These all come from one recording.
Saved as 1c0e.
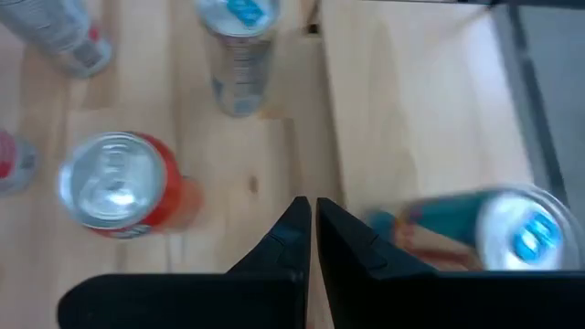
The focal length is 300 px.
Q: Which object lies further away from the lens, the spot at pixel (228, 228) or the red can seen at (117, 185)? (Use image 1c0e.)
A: The spot at pixel (228, 228).
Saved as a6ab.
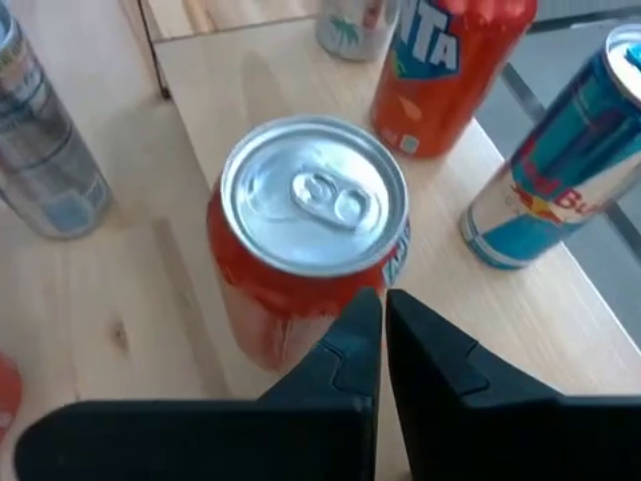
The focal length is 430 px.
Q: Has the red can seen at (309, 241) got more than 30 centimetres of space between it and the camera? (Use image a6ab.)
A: No.
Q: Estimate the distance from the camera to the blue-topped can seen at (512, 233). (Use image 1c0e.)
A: 13.0 centimetres.
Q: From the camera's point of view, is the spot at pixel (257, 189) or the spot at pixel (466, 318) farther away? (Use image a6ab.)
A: The spot at pixel (466, 318).
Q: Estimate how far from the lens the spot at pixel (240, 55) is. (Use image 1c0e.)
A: 19.9 centimetres.
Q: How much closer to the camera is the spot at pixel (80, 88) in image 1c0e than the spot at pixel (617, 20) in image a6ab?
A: 165.0 centimetres.
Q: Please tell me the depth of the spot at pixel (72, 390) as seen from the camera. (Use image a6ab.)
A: 24.8 centimetres.
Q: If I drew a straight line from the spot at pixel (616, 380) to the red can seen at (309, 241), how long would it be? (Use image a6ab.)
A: 22.7 centimetres.
